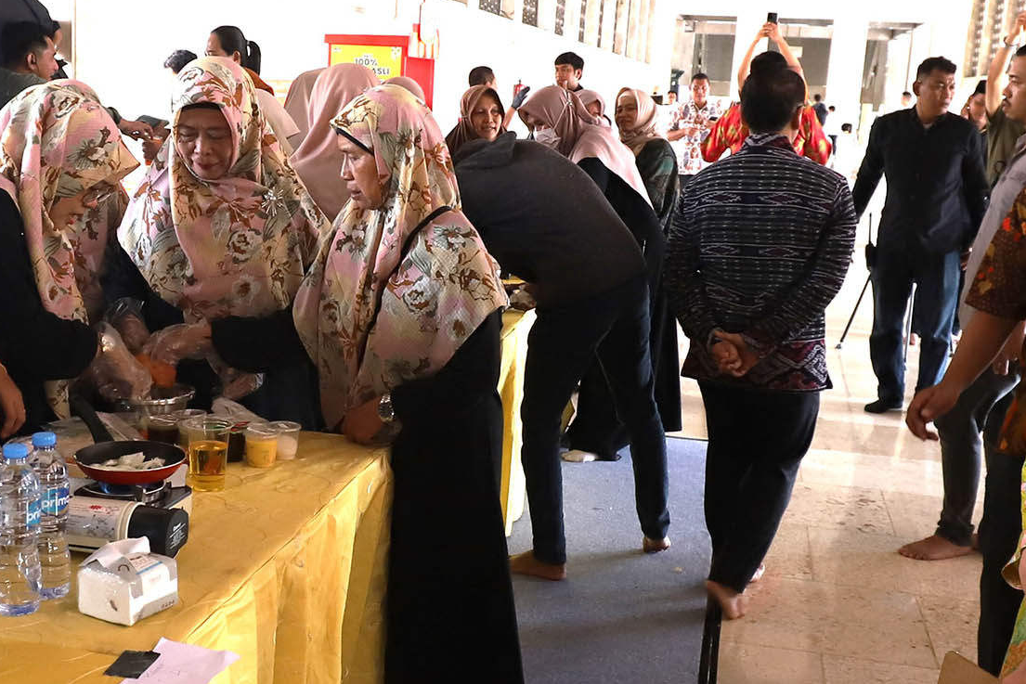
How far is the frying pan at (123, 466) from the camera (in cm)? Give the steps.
Opposite edges: (73, 463), (186, 458)
True size ≈ 18.4 cm
Apparent size = sqrt((186 - 73)^2 + (463 - 458)^2) = 113 px
Focal length ≈ 1290 px
Distance from the camera = focal length * true size / apparent size = 1290 * 18.4 / 113 = 210.1 cm
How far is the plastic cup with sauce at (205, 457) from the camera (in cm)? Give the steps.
Opposite edges: (207, 415), (199, 490)
True size ≈ 13.4 cm
Apparent size = sqrt((207 - 199)^2 + (490 - 415)^2) = 75 px
Distance from the camera = focal length * true size / apparent size = 1290 * 13.4 / 75 = 230.5 cm
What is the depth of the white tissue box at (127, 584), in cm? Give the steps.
Opposite edges: (78, 588), (177, 588)
True size ≈ 12.8 cm
Apparent size = 177 - 78 = 99 px
Distance from the camera = focal length * true size / apparent size = 1290 * 12.8 / 99 = 166.8 cm
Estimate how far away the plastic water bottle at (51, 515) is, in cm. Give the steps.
Opposite edges: (46, 431), (59, 598)
True size ≈ 24.3 cm
Apparent size = sqrt((59 - 46)^2 + (598 - 431)^2) = 168 px
Distance from the camera = focal length * true size / apparent size = 1290 * 24.3 / 168 = 186.6 cm
